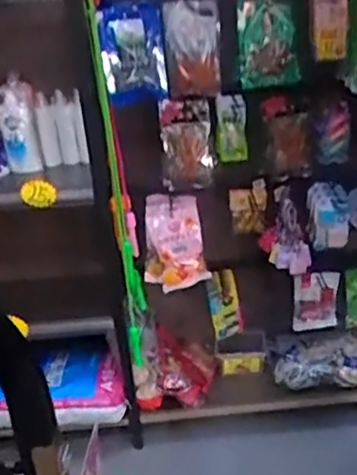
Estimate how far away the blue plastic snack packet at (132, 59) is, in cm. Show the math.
Edge pixels: (123, 1), (135, 101)
Physical size ≈ 26.3 cm
Size in the image = √((135 − 123)² + (101 − 1)²) = 101 px
Focal length ≈ 650 px
Depth = focal length × physical size ÷ size in the image = 650 × 26.3 ÷ 101 = 169.3 cm
